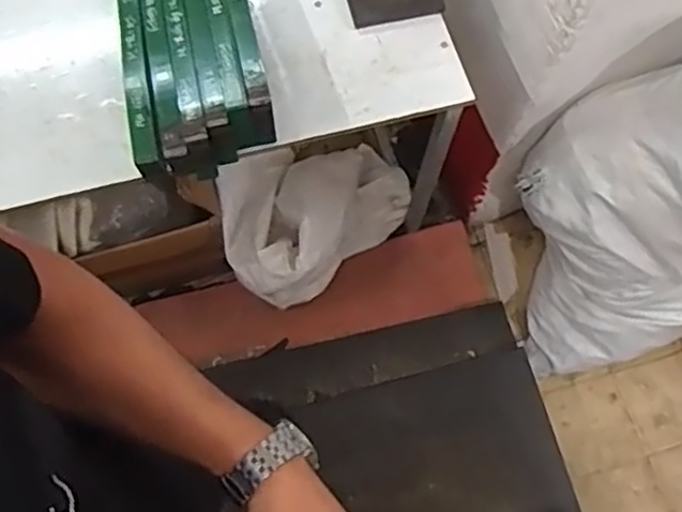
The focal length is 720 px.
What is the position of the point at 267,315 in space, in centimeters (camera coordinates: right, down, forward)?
(-17.4, 14.0, 170.7)

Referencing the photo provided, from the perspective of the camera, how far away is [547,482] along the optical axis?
153.0cm

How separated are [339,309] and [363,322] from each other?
0.214 ft

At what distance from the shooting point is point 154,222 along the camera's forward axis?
163.1 centimetres

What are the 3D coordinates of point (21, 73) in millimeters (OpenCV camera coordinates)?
(-509, -292, 1150)

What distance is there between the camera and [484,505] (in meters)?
1.538

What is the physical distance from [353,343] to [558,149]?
64.8 cm

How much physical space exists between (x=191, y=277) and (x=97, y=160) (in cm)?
68.7

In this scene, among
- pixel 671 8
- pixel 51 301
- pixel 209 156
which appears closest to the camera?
pixel 51 301

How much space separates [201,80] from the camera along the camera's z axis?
41.63 inches

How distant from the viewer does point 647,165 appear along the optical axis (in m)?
1.141

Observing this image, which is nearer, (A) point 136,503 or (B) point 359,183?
(A) point 136,503

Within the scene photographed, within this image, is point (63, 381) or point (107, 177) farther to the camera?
point (107, 177)

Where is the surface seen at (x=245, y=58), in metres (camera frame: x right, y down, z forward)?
(-0.142, -0.295, 1.064)

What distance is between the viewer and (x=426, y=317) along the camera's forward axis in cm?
169.5

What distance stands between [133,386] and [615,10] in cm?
97.4

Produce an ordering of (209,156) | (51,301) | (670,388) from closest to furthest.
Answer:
(51,301)
(209,156)
(670,388)

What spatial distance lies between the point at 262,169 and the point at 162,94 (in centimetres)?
68.7

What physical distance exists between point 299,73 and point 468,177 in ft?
2.074

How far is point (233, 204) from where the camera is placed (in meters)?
1.666

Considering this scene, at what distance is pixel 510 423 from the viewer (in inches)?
62.64

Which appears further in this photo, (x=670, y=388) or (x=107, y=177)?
(x=670, y=388)

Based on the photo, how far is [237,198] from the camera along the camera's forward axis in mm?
1675
